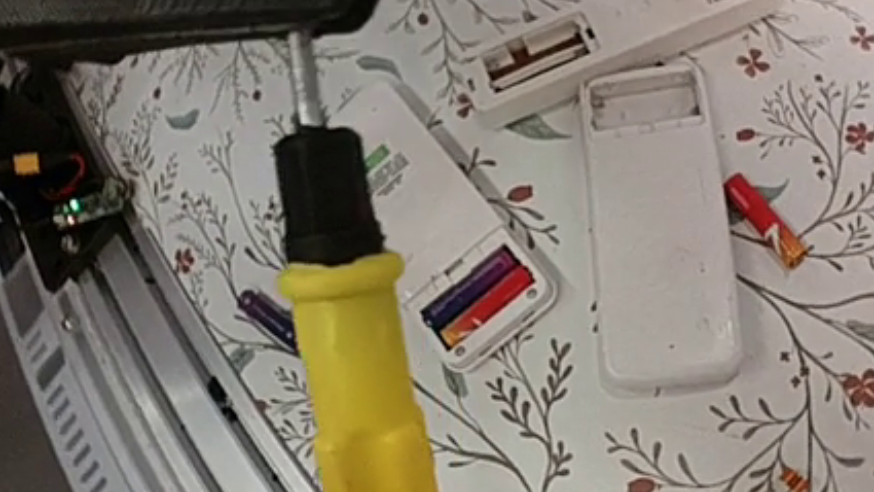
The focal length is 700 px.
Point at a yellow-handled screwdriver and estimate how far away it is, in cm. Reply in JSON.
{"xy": [338, 280], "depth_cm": 9.2}
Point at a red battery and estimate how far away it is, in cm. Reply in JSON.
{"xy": [745, 198], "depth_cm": 25.9}
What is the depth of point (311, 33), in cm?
10.0
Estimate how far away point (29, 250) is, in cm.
39.8
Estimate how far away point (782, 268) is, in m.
0.252
